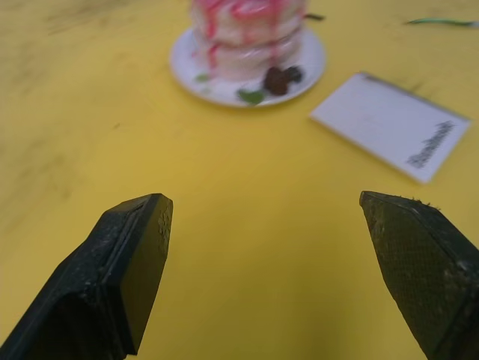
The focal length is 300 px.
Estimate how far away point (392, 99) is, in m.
0.21
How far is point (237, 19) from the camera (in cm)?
17.6
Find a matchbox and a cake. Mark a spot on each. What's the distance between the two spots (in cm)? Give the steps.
Matchbox: pixel (389, 124), depth ≈ 19.5 cm
Cake: pixel (247, 30), depth ≈ 18.1 cm
Offset across the image ≈ 11.0 cm
Depth offset = 19.5 - 18.1 = 1.4 cm
Total distance = sqrt(offset across the image^2 + depth offset^2) = sqrt(11.0^2 + 1.4^2) = 11.1 cm
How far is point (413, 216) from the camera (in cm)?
7.3
